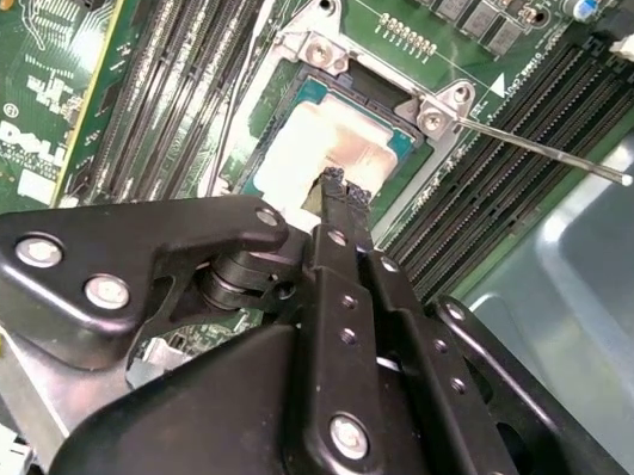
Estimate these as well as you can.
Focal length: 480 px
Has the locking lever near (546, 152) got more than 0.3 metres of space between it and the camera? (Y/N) N
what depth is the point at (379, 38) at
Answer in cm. 15.8
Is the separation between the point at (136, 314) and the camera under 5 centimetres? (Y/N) N
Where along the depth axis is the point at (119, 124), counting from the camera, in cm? 16.8
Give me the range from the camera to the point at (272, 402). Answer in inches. 2.7
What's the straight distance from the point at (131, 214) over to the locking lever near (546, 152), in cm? 10.6
